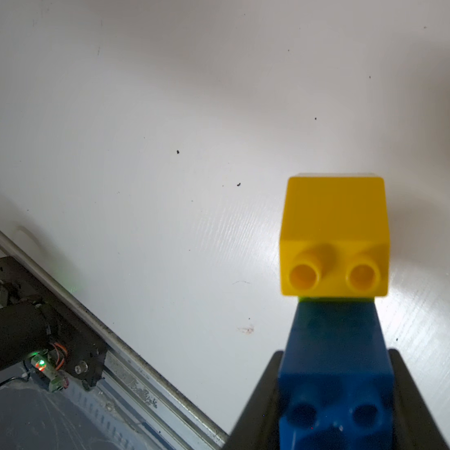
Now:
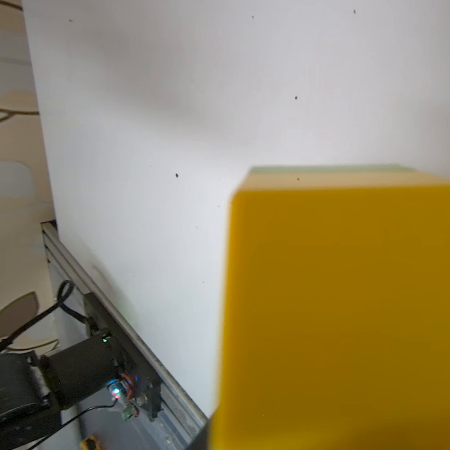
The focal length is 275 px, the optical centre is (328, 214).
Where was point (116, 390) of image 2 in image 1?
[41, 362]
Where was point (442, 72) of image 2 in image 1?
[411, 131]
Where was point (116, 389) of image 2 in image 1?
[41, 361]
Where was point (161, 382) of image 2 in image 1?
[108, 349]
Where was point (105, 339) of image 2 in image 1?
[36, 305]
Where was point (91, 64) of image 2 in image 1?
[88, 27]
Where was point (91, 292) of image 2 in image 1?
[10, 257]
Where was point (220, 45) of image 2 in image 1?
[251, 63]
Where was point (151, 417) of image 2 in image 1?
[89, 386]
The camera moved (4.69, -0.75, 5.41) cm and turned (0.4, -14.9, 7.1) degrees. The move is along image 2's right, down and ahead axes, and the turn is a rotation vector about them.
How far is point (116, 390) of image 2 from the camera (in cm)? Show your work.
Match in image 1: (41, 362)
Lens distortion: small, but non-square pixels can throw off triangulation
Depth ≈ 37.2 cm
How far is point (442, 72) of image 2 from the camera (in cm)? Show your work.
Match in image 1: (411, 131)
Lens distortion: small, but non-square pixels can throw off triangulation
Depth ≈ 10.3 cm
